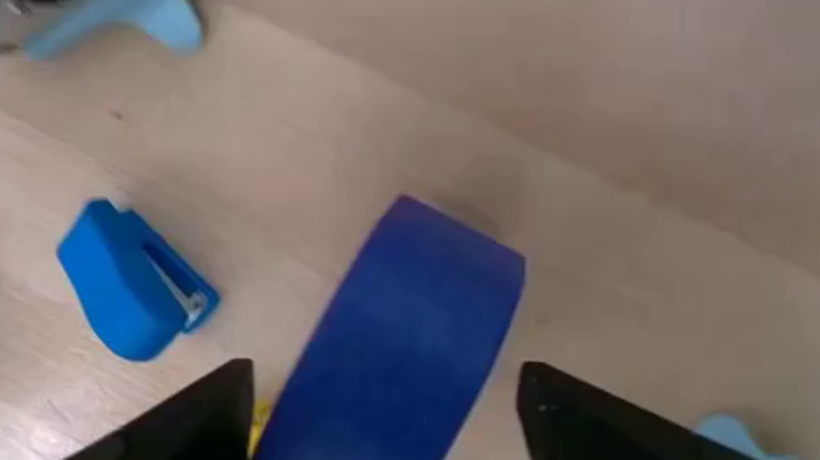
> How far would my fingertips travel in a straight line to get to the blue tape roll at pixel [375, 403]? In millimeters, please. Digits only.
21
